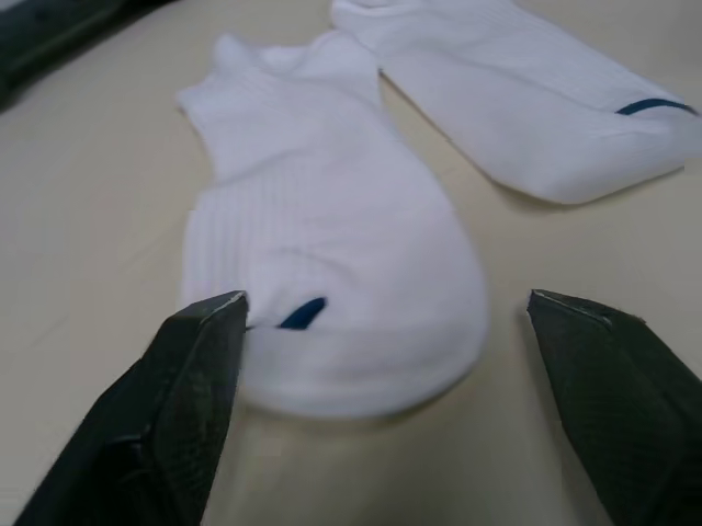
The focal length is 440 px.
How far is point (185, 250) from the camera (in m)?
0.132
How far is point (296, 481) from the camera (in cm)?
9.5
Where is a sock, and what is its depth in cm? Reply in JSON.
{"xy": [323, 218], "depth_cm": 13.6}
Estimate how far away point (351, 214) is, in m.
0.134
